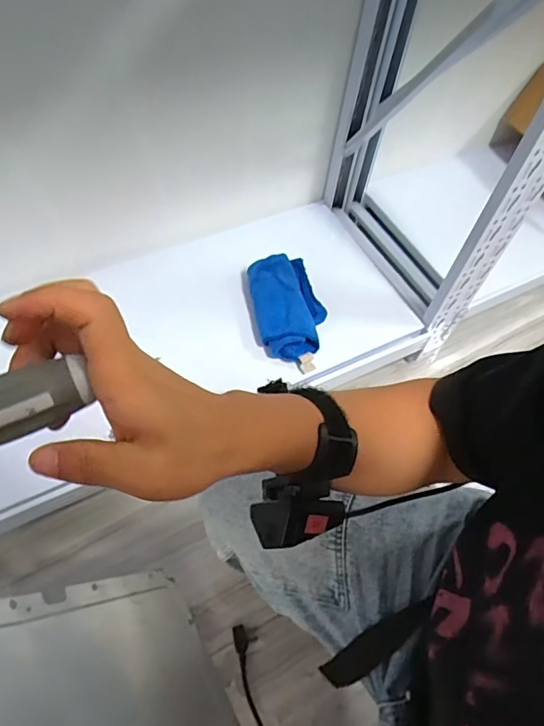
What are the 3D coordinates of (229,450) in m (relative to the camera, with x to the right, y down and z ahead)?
(-0.023, 0.047, 0.268)

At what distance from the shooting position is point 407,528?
508 millimetres

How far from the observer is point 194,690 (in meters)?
0.643

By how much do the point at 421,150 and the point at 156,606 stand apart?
39.61 inches

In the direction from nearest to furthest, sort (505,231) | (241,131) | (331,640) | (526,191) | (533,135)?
(331,640) < (533,135) < (526,191) < (505,231) < (241,131)

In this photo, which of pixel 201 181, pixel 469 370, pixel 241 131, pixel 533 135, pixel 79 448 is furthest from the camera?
pixel 201 181

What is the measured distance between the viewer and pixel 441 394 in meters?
0.383

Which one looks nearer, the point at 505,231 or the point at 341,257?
the point at 505,231

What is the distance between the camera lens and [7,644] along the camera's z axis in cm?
47.4

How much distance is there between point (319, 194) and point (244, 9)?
405 mm

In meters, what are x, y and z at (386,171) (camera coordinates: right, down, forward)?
(0.255, -0.425, 1.104)

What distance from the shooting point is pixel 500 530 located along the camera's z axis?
340 millimetres

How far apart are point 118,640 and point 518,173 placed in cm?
78.6

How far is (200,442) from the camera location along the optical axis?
25.2 centimetres

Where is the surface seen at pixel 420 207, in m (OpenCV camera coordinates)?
(0.380, -0.398, 1.268)

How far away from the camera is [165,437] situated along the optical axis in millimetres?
234

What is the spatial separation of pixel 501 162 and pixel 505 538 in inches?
45.07

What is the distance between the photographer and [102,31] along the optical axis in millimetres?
868

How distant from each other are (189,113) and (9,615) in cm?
86.3

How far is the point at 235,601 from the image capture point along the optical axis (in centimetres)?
79.0

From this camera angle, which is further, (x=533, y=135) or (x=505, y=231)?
(x=505, y=231)

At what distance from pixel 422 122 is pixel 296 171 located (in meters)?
0.266

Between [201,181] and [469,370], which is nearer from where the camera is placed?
[469,370]
